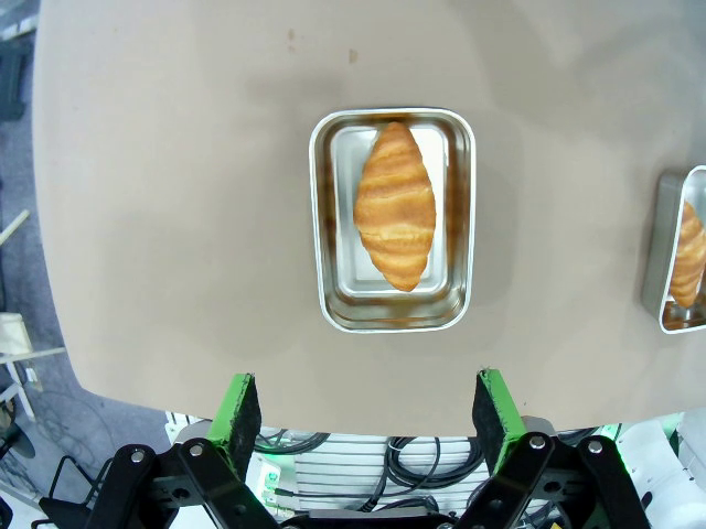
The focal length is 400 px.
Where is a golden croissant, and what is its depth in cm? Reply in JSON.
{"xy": [395, 212], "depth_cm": 31.1}
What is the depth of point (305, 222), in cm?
36.7
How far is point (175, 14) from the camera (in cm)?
30.0
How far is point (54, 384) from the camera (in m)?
1.593
